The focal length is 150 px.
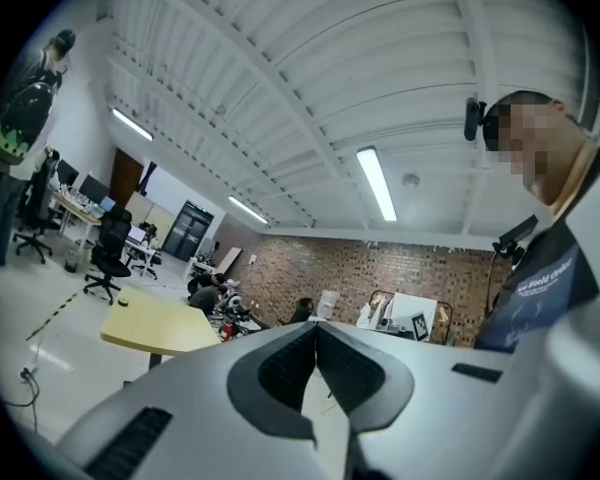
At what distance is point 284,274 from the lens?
3.712 m

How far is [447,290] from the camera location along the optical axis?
1543 millimetres

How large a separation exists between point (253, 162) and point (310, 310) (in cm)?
264.8

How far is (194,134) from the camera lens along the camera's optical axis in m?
2.333

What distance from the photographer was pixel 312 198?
10.073 feet

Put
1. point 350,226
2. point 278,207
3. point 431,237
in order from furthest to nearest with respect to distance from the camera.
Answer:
point 278,207
point 350,226
point 431,237

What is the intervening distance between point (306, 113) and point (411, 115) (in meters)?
1.091

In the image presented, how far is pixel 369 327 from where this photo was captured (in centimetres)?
162.1

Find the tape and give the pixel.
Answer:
(118, 301)

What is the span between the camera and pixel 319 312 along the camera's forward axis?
7.988 feet

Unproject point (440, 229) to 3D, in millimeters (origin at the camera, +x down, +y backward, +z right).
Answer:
(-188, -1976, 2325)

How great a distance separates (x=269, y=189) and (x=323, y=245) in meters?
1.649

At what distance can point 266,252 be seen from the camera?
182.60 inches

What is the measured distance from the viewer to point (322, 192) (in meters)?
2.764

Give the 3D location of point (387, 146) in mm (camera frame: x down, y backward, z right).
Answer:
(-1092, -1452, 983)

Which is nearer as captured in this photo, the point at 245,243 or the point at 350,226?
the point at 350,226

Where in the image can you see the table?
(157, 329)

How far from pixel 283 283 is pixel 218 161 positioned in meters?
3.128

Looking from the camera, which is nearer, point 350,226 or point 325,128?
point 325,128
